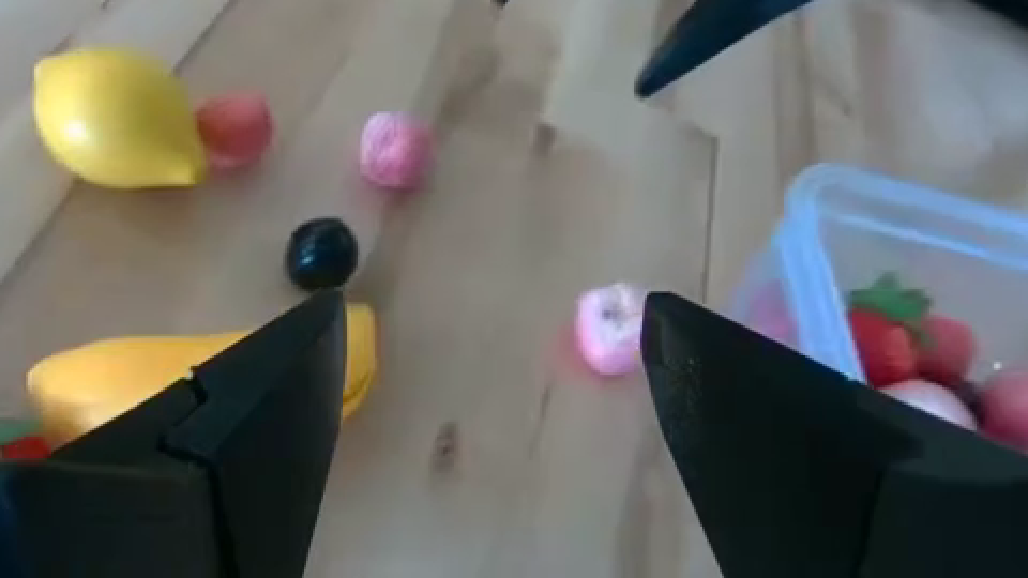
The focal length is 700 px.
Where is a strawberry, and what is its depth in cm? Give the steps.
Position in the image: (887, 309)
Opposite edges: (878, 279), (911, 378)
Span in pixels = √((911 − 878)² + (378 − 279)²) = 104 px
True span ≈ 3.9 cm
Depth = focal length × true span / span in pixels = 700 × 3.9 / 104 = 26.2 cm
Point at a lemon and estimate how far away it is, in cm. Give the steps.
Position in the image: (112, 105)
Opposite edges: (119, 50), (119, 187)
Span in pixels = 187 − 50 = 137 px
True span ≈ 4.3 cm
Depth = focal length × true span / span in pixels = 700 × 4.3 / 137 = 22.0 cm
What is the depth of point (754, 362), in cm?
7.9
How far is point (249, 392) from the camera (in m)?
0.071
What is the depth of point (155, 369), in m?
0.177
